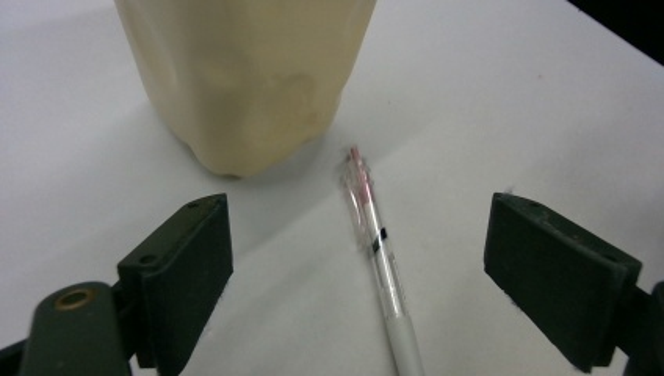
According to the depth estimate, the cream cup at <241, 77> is 4.2 inches from the camera.
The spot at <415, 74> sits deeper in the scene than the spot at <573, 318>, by 7.2 inches.
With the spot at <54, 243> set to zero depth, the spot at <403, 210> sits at 1.9 inches.
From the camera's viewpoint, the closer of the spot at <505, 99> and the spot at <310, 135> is the spot at <310, 135>.
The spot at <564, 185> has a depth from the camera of 9.0 inches.
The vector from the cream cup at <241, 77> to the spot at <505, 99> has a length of 8.9 inches.
